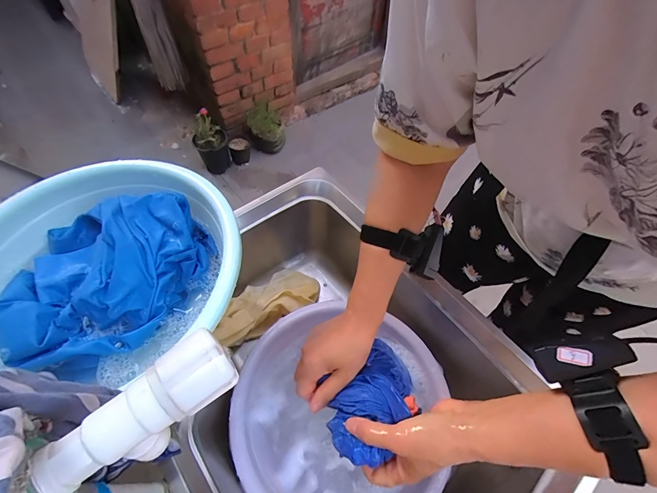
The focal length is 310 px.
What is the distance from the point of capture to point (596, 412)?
0.250 m

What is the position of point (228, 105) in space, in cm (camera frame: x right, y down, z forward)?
(-48.5, -68.4, 151.7)

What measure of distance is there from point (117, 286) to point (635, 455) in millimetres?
500

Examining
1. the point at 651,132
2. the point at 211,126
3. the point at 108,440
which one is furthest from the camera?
the point at 211,126

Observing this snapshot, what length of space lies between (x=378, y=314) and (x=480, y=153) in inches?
8.21

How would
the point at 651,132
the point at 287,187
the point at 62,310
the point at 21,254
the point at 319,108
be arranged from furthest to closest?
the point at 319,108
the point at 287,187
the point at 21,254
the point at 62,310
the point at 651,132

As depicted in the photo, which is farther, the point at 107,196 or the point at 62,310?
the point at 107,196

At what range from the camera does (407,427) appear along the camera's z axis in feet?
1.038

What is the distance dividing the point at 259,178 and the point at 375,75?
1067 millimetres

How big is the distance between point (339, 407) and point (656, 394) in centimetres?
28.6

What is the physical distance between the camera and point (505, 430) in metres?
0.284

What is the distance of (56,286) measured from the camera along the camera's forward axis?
37.9cm

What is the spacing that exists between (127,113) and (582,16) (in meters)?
2.248

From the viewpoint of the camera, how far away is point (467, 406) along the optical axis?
1.047ft

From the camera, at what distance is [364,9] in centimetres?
185.6

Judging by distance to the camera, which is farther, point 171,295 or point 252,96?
point 252,96

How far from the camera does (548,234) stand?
42.9 cm

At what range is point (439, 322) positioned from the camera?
59.8 centimetres

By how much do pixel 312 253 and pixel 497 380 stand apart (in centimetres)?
41.1

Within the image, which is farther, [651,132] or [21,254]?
[21,254]

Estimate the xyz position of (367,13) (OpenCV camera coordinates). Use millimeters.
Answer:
(236, -1402, 1885)

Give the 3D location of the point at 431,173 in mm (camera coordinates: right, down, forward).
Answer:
(115, -82, 351)

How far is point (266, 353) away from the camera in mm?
523
